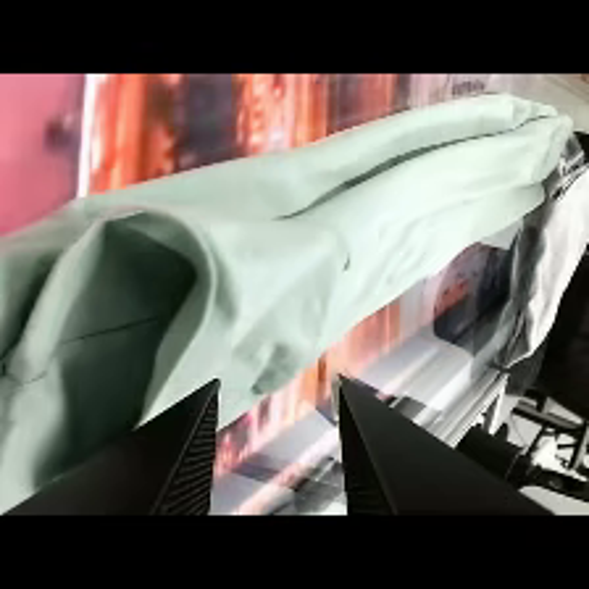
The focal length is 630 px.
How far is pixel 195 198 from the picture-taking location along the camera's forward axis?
276 mm

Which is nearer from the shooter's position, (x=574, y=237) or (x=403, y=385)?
(x=403, y=385)

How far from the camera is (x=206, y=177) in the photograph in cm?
28.2

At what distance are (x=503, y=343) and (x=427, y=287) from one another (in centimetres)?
38.1

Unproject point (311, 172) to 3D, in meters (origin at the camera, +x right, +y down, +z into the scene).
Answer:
(0.020, -0.070, 0.336)

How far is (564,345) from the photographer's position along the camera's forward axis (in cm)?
174.8

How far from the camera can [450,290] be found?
66.8 cm

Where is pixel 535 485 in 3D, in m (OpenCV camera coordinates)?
(0.324, 0.225, 0.786)

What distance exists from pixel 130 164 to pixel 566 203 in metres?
0.75

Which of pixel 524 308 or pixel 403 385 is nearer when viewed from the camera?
pixel 403 385

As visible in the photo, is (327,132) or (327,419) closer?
(327,132)

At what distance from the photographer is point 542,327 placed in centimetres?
101.2

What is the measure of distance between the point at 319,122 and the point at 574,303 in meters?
1.62

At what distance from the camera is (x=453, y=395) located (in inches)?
31.85

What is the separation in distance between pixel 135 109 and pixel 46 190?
2.02 inches

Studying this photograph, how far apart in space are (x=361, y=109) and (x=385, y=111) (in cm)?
3.5

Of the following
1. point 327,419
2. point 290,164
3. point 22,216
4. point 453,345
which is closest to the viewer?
point 22,216

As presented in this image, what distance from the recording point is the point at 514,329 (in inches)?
37.53

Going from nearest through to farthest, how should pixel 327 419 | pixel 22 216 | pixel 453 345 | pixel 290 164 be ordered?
1. pixel 22 216
2. pixel 290 164
3. pixel 327 419
4. pixel 453 345

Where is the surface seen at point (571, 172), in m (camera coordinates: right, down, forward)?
(0.397, -0.177, 0.843)

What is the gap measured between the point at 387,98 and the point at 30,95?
0.865 feet

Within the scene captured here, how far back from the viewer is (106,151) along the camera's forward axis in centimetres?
25.1

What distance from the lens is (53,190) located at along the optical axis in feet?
0.78
